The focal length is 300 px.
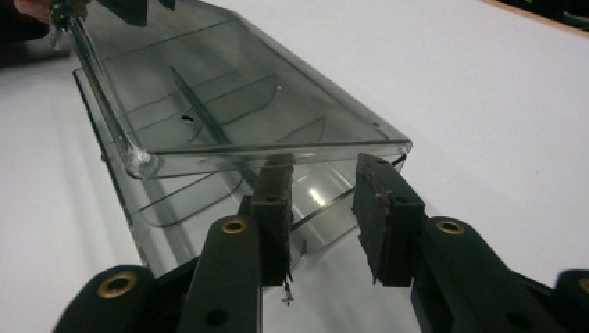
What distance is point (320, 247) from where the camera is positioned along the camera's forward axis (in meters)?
0.162

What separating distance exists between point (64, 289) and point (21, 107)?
179mm

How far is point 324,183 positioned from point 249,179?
0.154 feet

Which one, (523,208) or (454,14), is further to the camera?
(454,14)

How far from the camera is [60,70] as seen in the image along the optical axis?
278 millimetres

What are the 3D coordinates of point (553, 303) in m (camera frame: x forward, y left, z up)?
(0.061, -0.053, -0.028)

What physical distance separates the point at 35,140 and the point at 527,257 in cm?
32.6

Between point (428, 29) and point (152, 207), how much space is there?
31.6cm

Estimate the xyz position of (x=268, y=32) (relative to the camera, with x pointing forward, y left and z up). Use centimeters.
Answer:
(31.9, 2.6, 14.3)

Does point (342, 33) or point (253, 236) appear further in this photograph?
point (342, 33)

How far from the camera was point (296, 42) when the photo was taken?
1.002ft

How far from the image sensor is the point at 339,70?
0.894 ft

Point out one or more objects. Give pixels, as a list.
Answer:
- box (229,104)

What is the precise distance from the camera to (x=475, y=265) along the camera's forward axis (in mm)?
61

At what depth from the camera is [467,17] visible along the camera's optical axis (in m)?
0.334

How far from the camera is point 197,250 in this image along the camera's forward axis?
0.162 metres

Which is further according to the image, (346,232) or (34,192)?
(34,192)

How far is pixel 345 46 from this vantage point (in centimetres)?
29.8
